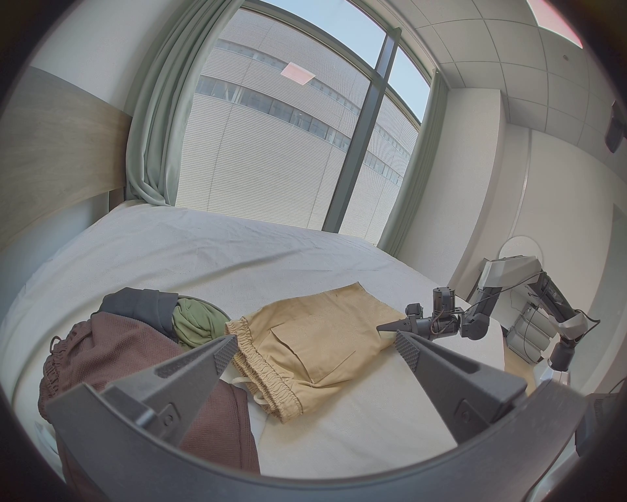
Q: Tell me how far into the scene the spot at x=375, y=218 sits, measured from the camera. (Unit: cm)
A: 184.0 cm
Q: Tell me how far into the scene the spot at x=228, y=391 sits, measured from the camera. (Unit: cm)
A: 16.7 cm
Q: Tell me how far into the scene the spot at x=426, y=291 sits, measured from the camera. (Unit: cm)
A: 83.1 cm
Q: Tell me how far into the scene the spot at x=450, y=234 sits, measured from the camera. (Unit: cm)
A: 164.8 cm
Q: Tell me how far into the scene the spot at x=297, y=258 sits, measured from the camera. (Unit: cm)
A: 71.6 cm
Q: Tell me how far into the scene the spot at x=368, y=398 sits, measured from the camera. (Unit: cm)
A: 22.9 cm
